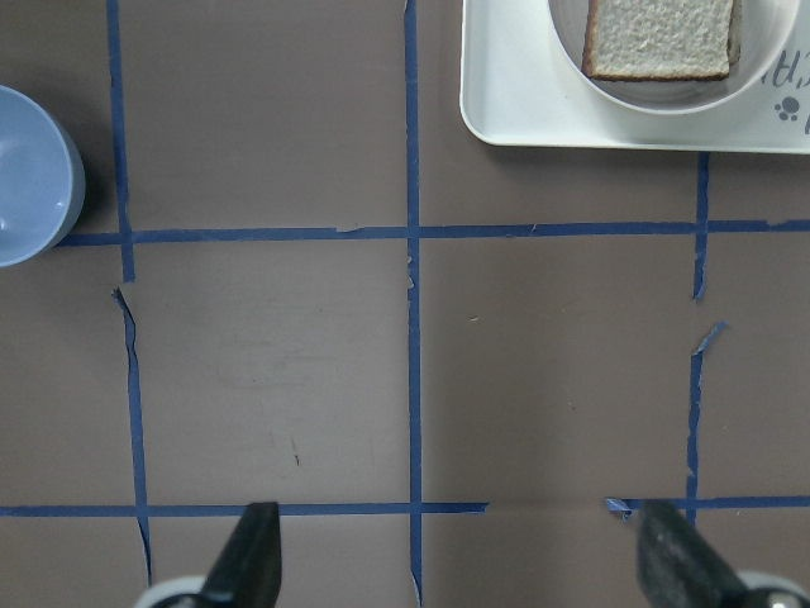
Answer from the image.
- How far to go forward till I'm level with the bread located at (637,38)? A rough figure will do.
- 31 centimetres
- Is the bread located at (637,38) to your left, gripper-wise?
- No
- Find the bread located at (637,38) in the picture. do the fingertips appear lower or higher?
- Lower
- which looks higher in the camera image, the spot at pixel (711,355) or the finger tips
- The spot at pixel (711,355)
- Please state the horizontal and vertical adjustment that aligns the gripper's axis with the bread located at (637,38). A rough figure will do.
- Right 16 centimetres, then up 23 centimetres
